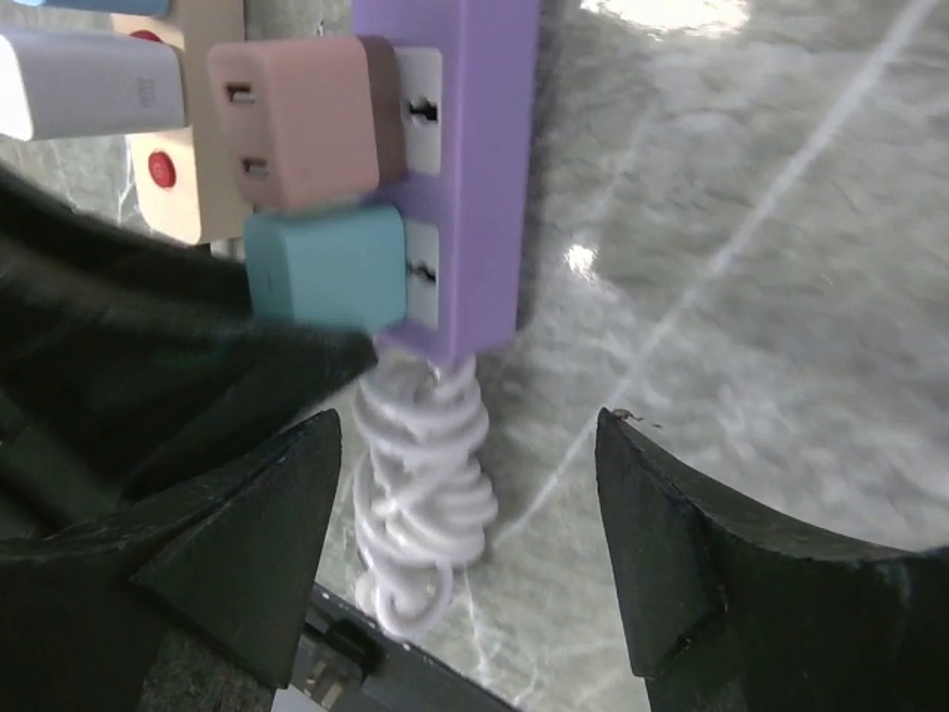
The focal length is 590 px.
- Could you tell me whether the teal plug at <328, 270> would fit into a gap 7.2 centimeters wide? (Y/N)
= Y.
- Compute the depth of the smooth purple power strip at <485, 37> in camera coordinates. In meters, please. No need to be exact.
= 0.15
